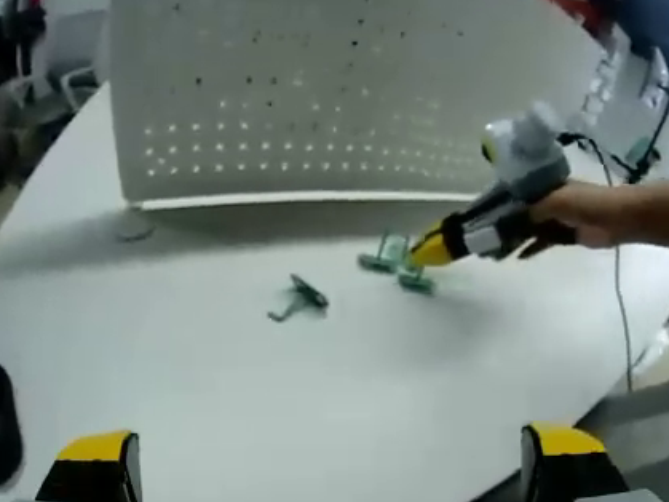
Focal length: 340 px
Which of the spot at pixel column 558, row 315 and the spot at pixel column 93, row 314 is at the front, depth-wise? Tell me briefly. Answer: That would be the spot at pixel column 93, row 314.
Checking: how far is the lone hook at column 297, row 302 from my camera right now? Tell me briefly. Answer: 0.306 metres.
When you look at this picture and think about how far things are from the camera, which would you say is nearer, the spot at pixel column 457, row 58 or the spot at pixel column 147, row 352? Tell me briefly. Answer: The spot at pixel column 147, row 352 is closer.
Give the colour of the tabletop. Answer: white
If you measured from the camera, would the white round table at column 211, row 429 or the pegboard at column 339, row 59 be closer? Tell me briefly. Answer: It's the white round table.
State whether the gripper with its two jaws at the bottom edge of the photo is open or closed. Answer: open
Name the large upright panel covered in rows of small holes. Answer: a pegboard
